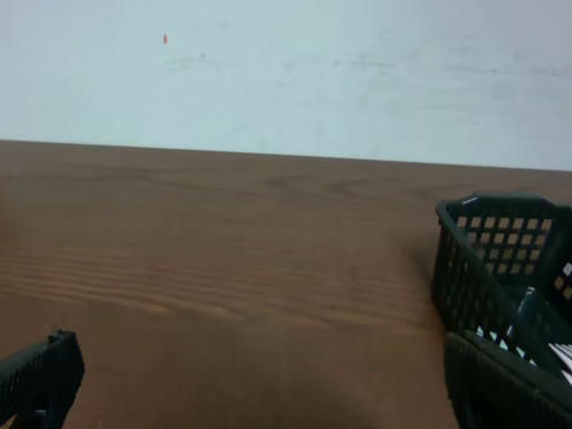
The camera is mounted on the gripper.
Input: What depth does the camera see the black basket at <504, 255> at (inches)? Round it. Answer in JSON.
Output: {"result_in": 14}
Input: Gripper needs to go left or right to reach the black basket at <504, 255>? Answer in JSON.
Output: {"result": "right"}
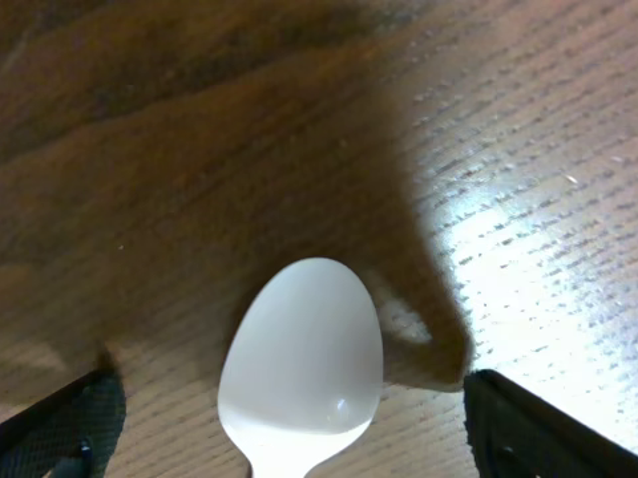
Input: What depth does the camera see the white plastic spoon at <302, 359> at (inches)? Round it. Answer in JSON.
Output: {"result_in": 3}
